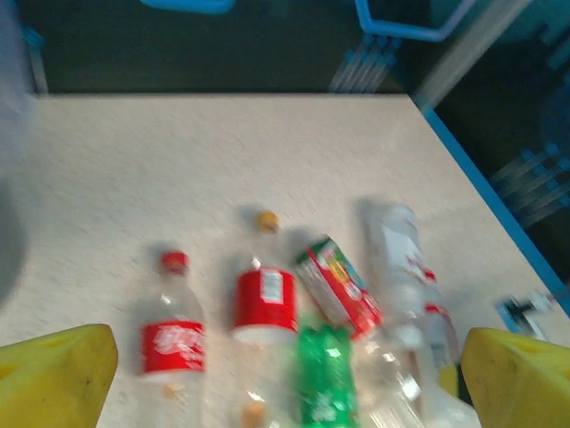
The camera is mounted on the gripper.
Prompt: What's the depth of the surface at <62, 341> in this frame?
Response: 79 mm

Prompt: Check whether the distance from the camera to the surface at <340, 172> exceeds 400 mm. Reply YES or NO.
Response: YES

Prompt: Find the depth of the surface at <70, 26>.
Response: 434 mm

